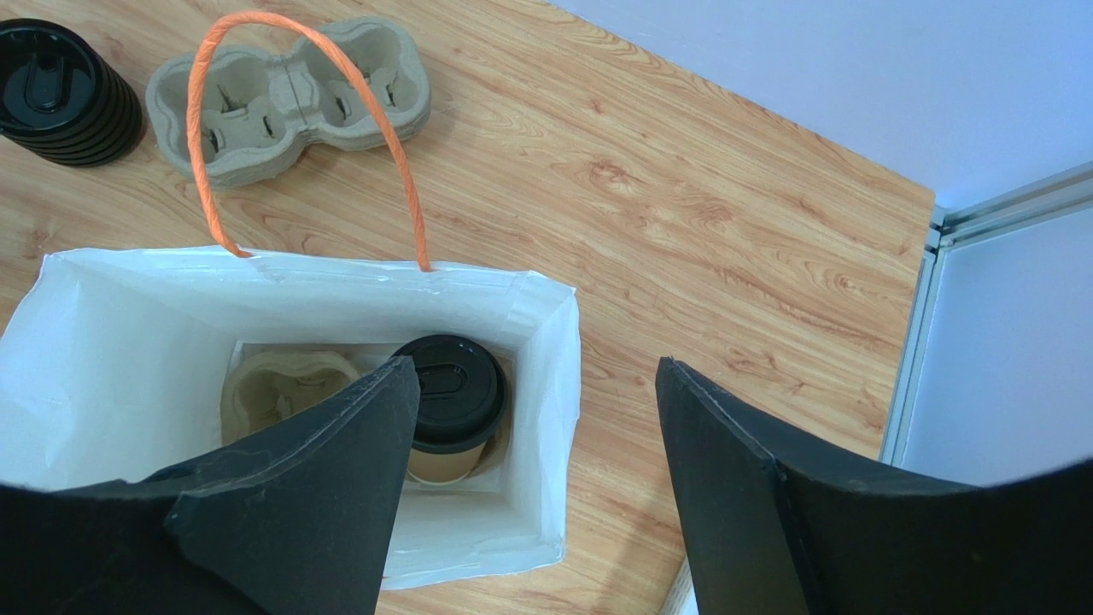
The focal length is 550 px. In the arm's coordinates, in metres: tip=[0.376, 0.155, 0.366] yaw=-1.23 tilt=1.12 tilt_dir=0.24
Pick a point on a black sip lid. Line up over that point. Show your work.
Black sip lid: at (461, 377)
Going straight down, the gripper lands at: (471, 406)
Error right in the image ≈ -0.007 m
Error up in the image ≈ 0.019 m
Image right, in the arm's axes = (cos(yaw), sin(yaw)) = (cos(-1.23), sin(-1.23)) = (0.334, -0.942)
Image up, in the arm's axes = (-sin(yaw), cos(yaw)) = (0.942, 0.334)
Move = error right · image right + error up · image up = -0.007 · (0.334, -0.942) + 0.019 · (0.942, 0.334) = (0.016, 0.013) m
Target = tip + move = (0.376, 0.155) + (0.016, 0.013) = (0.392, 0.168) m
Distance to move = √(0.016² + 0.013²) = 0.021 m
Lined up to begin with (within 0.02 m)? 0.021 ≥ 0.02, so no
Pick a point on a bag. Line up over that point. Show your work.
Bag: at (138, 321)
Going straight down, the gripper lands at: (471, 406)
Error right in the image ≈ -0.169 m
Error up in the image ≈ 0.035 m
Image right, in the arm's axes = (cos(yaw), sin(yaw)) = (cos(-1.23), sin(-1.23)) = (0.334, -0.942)
Image up, in the arm's axes = (-sin(yaw), cos(yaw)) = (0.942, 0.334)
Move = error right · image right + error up · image up = -0.169 · (0.334, -0.942) + 0.035 · (0.942, 0.334) = (-0.023, 0.171) m
Target = tip + move = (0.376, 0.155) + (-0.023, 0.171) = (0.353, 0.326) m
Distance to move = √((-0.023)² + 0.171²) = 0.173 m
Lined up to begin with (within 0.02 m)? 0.173 ≥ 0.02, so no
